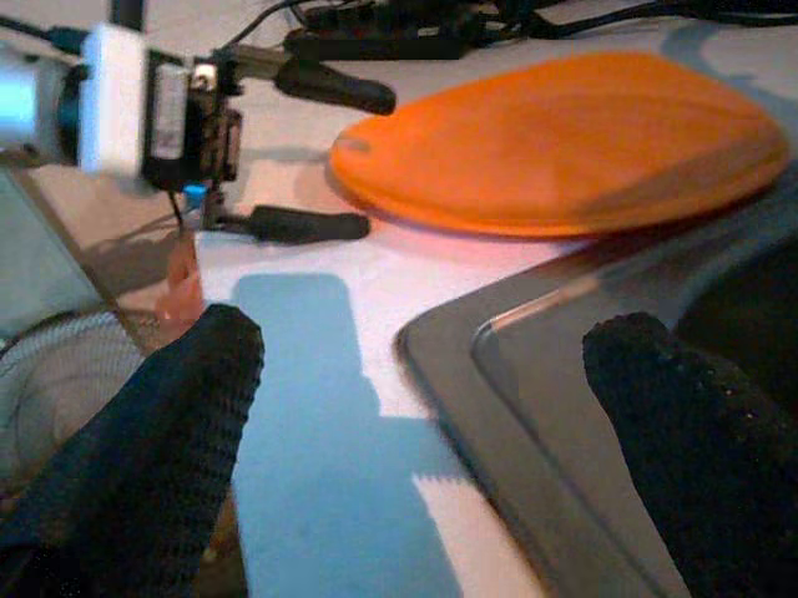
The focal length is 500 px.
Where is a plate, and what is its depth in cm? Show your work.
Pixel: (561, 138)
Endpoints: (341, 192), (764, 111)
Size in pixels = sqrt((764 - 341)^2 + (192 - 111)^2) = 431 px
True size ≈ 23.6 cm
Depth = focal length * true size / size in pixels = 500 * 23.6 / 431 = 27.4 cm
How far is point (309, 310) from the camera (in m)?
0.228
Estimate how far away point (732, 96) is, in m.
0.275
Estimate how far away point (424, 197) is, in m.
0.277
